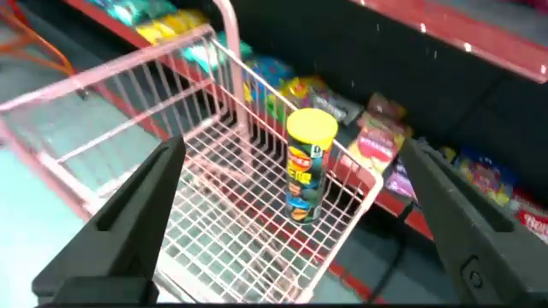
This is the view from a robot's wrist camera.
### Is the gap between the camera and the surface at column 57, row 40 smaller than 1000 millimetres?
No

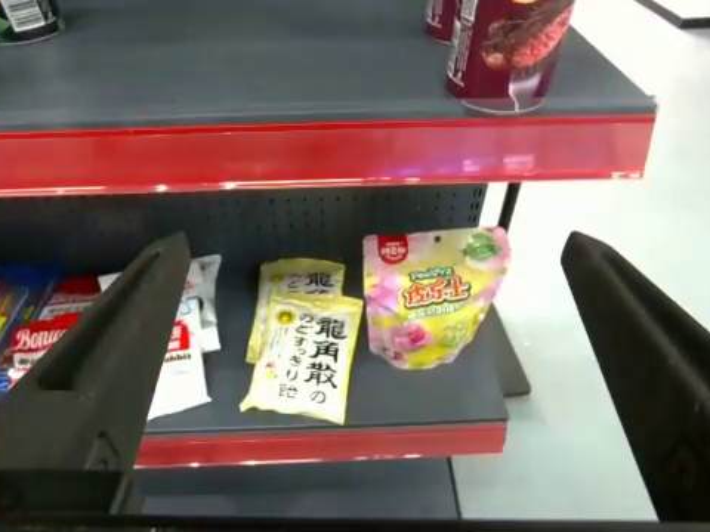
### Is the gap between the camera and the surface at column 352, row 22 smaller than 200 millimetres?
No

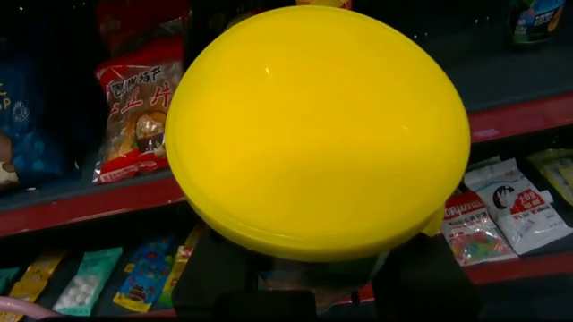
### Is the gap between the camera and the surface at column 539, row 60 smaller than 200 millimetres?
No

